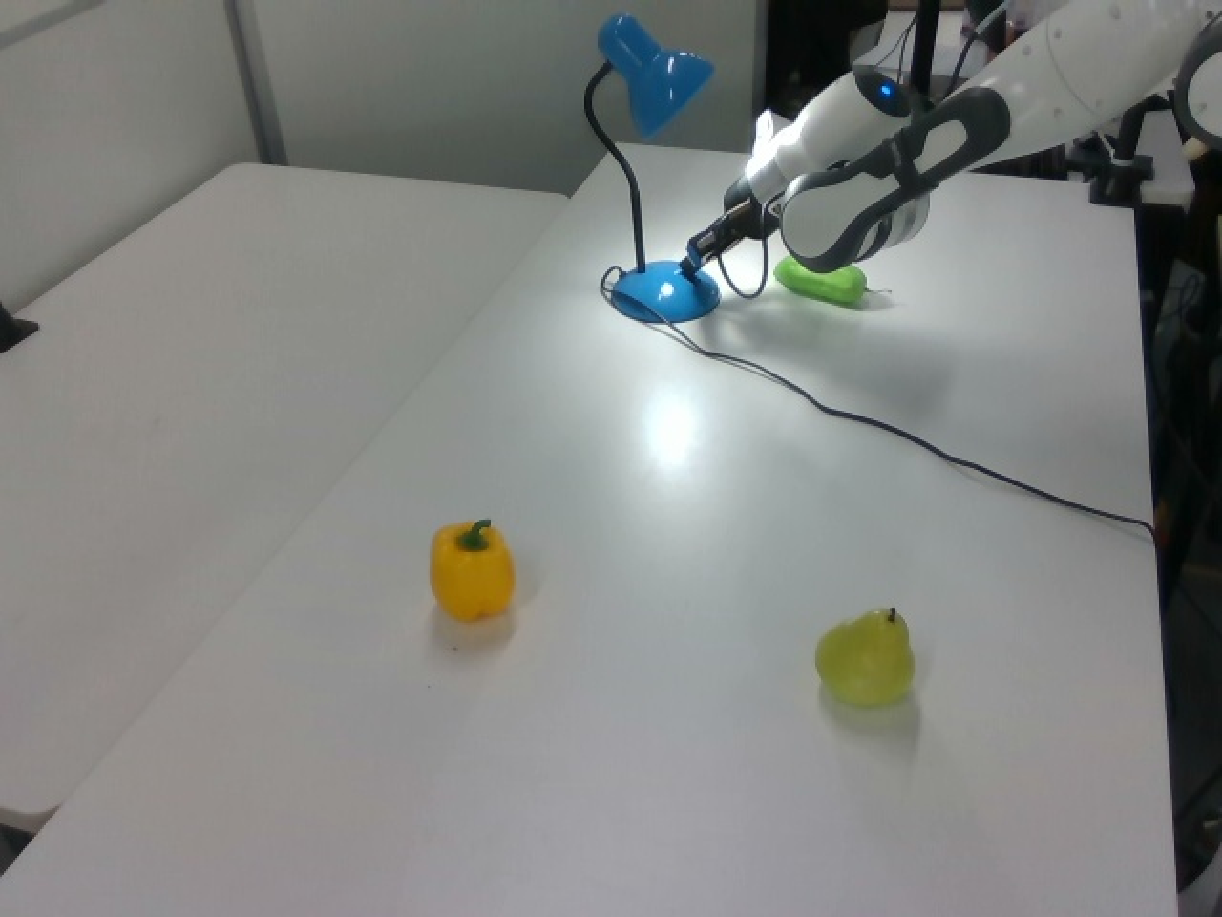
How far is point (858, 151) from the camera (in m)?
1.218
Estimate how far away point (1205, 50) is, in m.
0.899
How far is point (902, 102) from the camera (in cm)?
120.6
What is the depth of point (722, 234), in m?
1.370
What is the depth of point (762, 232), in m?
1.352
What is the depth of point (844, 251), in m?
1.165
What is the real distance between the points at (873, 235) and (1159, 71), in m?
0.294
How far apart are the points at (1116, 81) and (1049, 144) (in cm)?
8.5
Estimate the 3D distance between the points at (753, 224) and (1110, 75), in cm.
43.9
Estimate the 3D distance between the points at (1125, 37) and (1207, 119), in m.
0.112
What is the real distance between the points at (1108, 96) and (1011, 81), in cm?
8.3
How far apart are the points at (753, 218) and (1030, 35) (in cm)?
37.7
